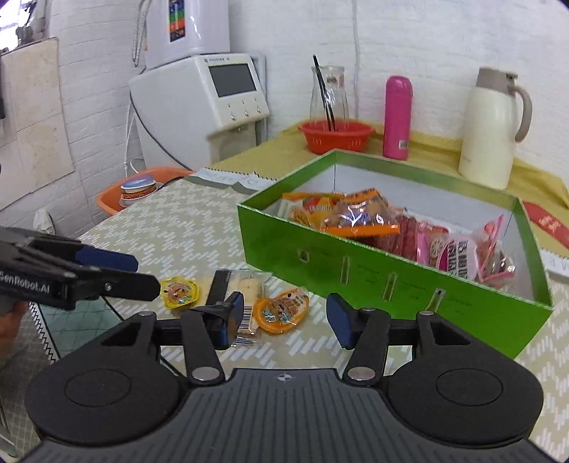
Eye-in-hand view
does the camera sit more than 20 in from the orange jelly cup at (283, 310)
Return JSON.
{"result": false}
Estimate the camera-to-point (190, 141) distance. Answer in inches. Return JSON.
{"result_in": 27.8}
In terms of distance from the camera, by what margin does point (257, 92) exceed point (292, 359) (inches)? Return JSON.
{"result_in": 21.3}
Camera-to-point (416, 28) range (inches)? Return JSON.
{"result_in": 17.5}
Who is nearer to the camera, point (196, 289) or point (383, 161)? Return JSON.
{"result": "point (196, 289)"}
